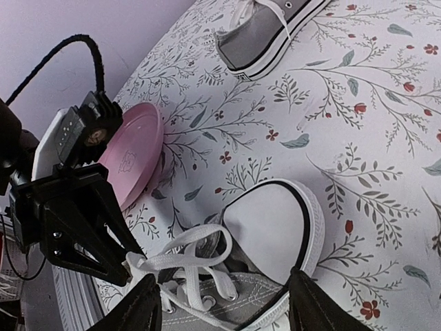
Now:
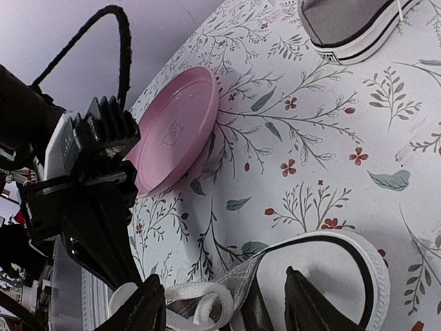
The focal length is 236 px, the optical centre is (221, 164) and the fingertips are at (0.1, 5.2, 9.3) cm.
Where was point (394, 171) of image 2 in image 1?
[298, 136]
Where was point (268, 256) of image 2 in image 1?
[228, 208]
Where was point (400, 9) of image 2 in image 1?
[288, 34]
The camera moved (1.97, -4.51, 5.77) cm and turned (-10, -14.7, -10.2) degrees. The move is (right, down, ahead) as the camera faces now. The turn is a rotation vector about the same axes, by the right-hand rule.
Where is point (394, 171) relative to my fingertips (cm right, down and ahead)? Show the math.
Same point in image 1: (298, 136)
Lens distortion: significant, but it mostly cancels in the depth
With the camera's turn undone = (298, 136) rotated by (10, 14.7, 10.2) degrees = (386, 109)
Disparity in y = 109 - 171 = -62 px
Pixels from centre = 109 - 164 = -55 px
Depth = (focal length · move down - pixels from centre · move ahead) / disparity = (236 · (-4.51) - (-55) · 5.77) / (-62) = (-1064.36 - (-317.35)) / (-62) = -747.01 / (-62) = 12.0 cm
Right of the camera ≈ 10.8 cm
Down from the camera ≈ 0.4 cm
Offset = (right, down, depth) - fingertips = (10.8, 0.4, 12.0) - (0.1, 5.2, 9.3) = (10.7, -4.8, 2.7) cm
Between the fingers? no
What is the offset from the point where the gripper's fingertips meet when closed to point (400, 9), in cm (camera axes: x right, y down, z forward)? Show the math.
Same point in image 1: (288, 34)
Lens distortion: too large to triangulate
Estimated depth ≈ 11.5 cm
Right of the camera ≈ 13.5 cm
Down from the camera ≈ -11.7 cm
Offset = (right, down, depth) - fingertips = (13.5, -11.7, 11.5) - (0.1, 5.2, 9.3) = (13.4, -16.9, 2.2) cm
Between the fingers? no
